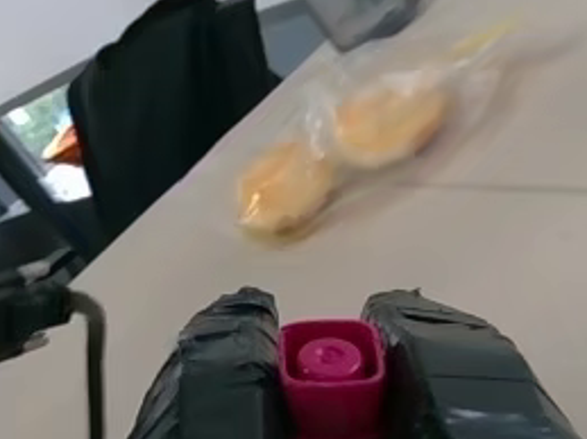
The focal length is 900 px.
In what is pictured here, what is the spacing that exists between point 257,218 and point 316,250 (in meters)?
0.065

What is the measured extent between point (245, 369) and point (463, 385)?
18 millimetres

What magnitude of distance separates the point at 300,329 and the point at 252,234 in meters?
0.446

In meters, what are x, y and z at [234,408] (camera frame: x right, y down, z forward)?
(-0.005, 0.015, 0.070)

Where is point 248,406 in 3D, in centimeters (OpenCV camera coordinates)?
(-0.4, 1.5, 7.1)

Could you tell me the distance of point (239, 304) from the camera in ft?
0.304

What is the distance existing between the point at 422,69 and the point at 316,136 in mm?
75

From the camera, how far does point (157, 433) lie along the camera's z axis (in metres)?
0.071

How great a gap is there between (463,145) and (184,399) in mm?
404

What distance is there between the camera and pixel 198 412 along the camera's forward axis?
69mm

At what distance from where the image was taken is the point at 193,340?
83mm

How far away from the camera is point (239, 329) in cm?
8.5

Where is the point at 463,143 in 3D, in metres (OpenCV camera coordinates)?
(0.085, -0.038, 0.463)

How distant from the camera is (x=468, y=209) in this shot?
40.9 cm

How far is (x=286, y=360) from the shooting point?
0.081m

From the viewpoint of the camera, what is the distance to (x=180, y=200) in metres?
0.684

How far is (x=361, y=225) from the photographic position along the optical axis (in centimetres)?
45.6
